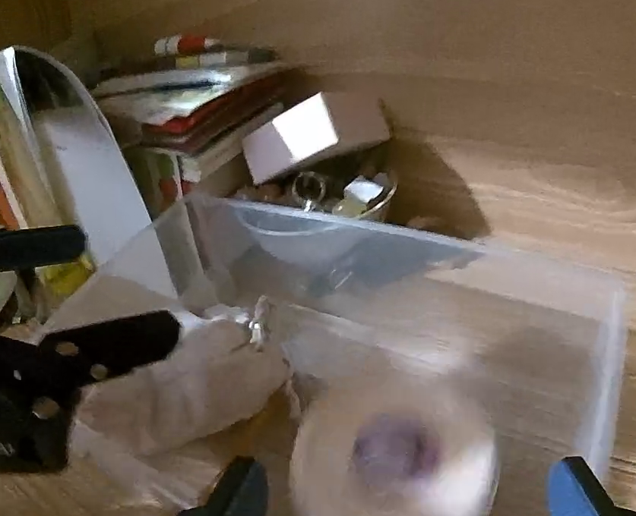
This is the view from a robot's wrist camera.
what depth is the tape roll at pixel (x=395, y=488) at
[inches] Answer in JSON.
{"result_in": 5.1}
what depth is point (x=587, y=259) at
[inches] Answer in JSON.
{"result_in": 11.5}
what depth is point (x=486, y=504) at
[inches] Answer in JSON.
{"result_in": 4.8}
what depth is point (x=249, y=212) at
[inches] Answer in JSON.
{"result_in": 10.7}
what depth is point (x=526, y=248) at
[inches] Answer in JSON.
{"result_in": 12.4}
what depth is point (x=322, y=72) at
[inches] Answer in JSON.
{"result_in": 12.8}
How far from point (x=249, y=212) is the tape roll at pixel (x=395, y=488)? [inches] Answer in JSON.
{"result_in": 7.2}
